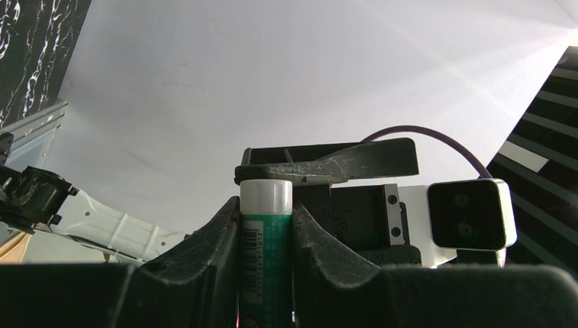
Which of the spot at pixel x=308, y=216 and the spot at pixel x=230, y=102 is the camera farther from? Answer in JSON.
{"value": "spot at pixel x=230, y=102"}
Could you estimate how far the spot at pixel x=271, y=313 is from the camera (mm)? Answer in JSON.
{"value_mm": 110}
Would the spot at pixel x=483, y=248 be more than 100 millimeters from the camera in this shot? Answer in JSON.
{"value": true}
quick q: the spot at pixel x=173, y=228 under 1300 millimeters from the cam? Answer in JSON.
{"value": true}
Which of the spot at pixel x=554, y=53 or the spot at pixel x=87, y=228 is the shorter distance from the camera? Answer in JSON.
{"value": "spot at pixel x=87, y=228"}
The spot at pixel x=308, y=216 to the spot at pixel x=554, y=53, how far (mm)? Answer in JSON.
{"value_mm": 958}
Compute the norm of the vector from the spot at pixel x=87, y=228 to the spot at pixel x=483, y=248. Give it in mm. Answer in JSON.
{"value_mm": 502}
